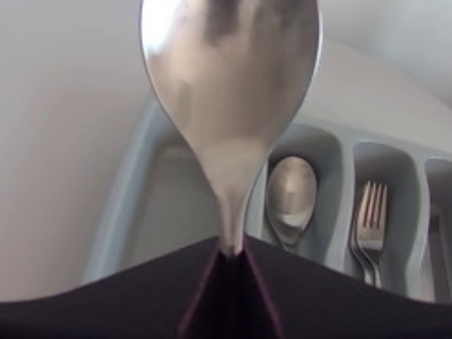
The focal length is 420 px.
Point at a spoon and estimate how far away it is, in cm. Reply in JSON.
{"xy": [230, 22], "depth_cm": 8.7}
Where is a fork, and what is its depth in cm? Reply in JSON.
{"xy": [372, 205], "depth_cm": 32.2}
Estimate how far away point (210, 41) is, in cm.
8.7
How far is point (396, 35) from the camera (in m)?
0.607
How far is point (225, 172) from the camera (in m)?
0.089
